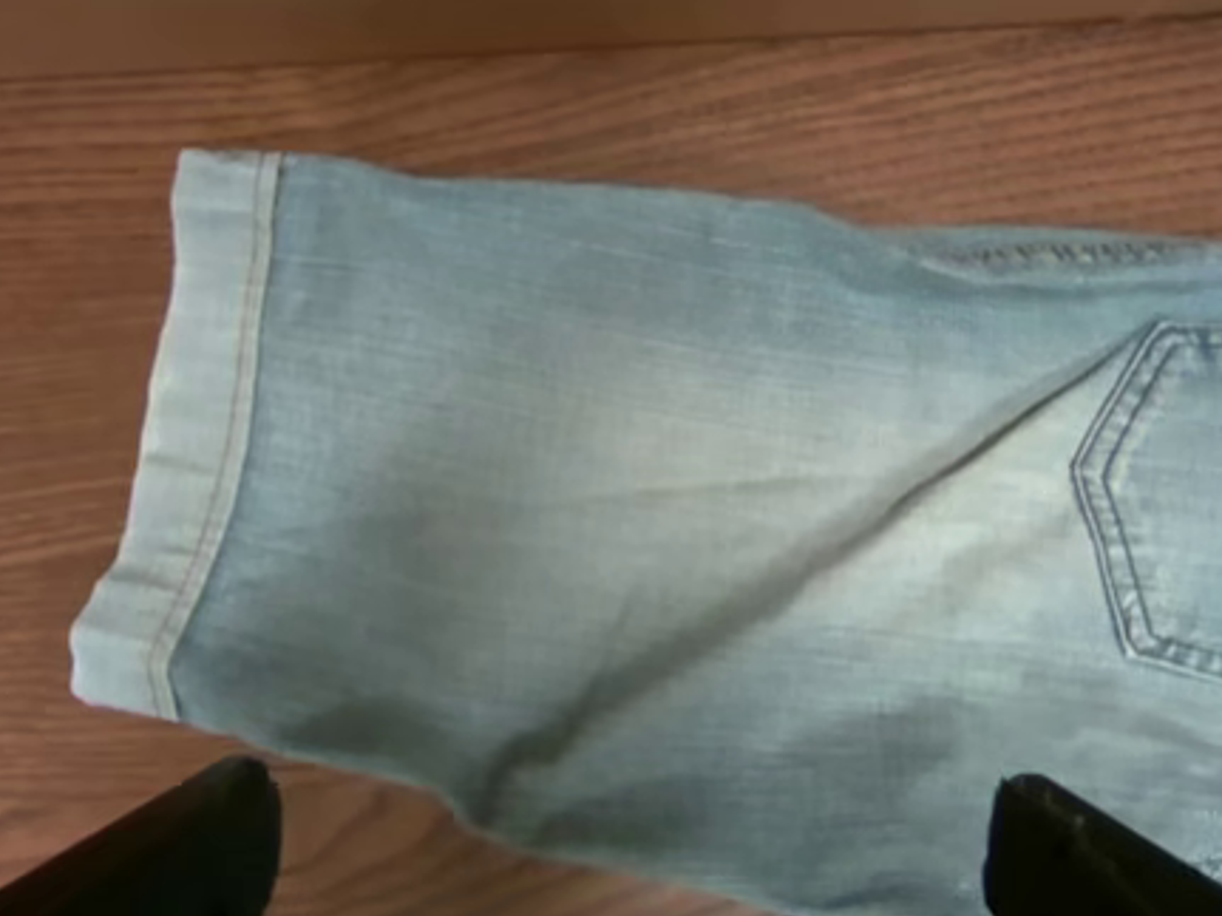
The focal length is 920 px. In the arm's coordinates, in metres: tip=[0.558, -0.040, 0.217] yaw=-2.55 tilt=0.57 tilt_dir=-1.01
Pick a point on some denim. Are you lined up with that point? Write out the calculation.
Denim: pixel (713, 520)
Spot straight below the gripper: (620, 655)
Offset right in the picture ≈ 0.031 m
Offset up in the picture ≈ 0.046 m
Picture right, in the arm's axes = (cos(yaw), sin(yaw)) = (cos(-2.55), sin(-2.55)) = (-0.830, -0.558)
Picture up, in the arm's axes = (-sin(yaw), cos(yaw)) = (0.558, -0.830)
Move = offset right × picture right + offset up × picture up = 0.031 × (-0.830, -0.558) + 0.046 × (0.558, -0.830) = (0.000, -0.055) m
New position = tip + move = (0.558, -0.040) + (0.000, -0.055) = (0.558, -0.095) m
Distance to move = √(0.000² + (-0.055)²) = 0.055 m
Lined up (within 0.02 m)? 0.055 ≥ 0.02, so no
